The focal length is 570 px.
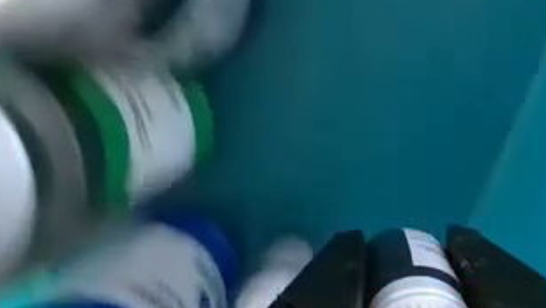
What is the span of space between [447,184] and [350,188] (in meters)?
0.03

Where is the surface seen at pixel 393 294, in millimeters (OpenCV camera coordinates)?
(17, 20, 81)

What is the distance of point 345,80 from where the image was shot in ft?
0.51

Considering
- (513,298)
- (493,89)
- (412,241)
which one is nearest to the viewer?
(513,298)

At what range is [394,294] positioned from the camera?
0.264 ft

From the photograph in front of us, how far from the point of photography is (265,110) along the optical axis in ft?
0.52

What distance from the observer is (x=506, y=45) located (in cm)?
14.7

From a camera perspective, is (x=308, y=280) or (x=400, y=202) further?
(x=400, y=202)

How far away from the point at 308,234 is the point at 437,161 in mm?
41

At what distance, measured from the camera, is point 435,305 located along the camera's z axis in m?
0.08

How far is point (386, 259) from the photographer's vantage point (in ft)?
0.30

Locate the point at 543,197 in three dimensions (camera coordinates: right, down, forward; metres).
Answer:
(0.073, 0.012, 0.147)

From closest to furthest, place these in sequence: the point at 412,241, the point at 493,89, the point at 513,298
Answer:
the point at 513,298, the point at 412,241, the point at 493,89

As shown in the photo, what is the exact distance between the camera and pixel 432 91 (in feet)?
0.50

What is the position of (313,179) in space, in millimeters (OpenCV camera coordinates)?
(12, 7, 160)

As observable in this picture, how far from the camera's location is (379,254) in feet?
0.31

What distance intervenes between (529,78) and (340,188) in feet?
0.20

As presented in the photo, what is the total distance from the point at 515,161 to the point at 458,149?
0.052ft

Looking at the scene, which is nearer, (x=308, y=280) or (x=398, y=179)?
(x=308, y=280)

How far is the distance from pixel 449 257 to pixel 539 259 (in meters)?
0.07

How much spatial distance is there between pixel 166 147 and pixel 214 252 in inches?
1.39

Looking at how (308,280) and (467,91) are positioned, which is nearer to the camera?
(308,280)

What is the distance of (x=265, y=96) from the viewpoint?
15.8 cm
